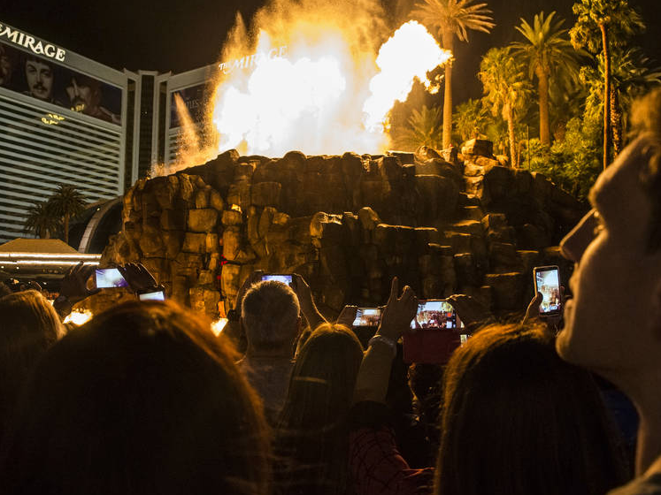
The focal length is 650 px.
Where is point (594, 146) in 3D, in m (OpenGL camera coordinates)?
(17.74, 6.83, -44.93)

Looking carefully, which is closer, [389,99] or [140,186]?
[140,186]

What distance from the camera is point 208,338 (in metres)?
1.50

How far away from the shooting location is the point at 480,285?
1070 inches

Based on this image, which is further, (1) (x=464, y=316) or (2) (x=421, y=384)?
(2) (x=421, y=384)

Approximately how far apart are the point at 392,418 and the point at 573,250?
1761mm

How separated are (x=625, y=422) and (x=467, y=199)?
30.3 m

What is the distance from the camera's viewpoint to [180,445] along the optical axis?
132 centimetres

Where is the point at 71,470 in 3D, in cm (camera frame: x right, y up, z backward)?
(-51, -44, -127)

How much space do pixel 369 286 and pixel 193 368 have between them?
24.7 m

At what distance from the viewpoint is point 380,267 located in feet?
85.4

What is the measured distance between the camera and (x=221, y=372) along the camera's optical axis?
1436 mm

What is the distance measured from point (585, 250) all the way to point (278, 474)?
1.98m

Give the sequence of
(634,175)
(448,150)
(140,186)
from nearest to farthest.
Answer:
1. (634,175)
2. (140,186)
3. (448,150)

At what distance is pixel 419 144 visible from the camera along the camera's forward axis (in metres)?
60.3

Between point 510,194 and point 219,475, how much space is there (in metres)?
33.4

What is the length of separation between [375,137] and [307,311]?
47757 mm

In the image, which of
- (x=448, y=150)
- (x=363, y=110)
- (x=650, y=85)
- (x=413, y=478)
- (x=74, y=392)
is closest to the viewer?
(x=74, y=392)

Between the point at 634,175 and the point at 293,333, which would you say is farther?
the point at 293,333

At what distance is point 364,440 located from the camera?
266 centimetres

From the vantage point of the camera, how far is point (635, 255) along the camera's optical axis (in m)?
1.09

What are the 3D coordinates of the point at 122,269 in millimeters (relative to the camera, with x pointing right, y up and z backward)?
(-1721, -180, -5328)

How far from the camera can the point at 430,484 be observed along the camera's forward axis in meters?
2.51
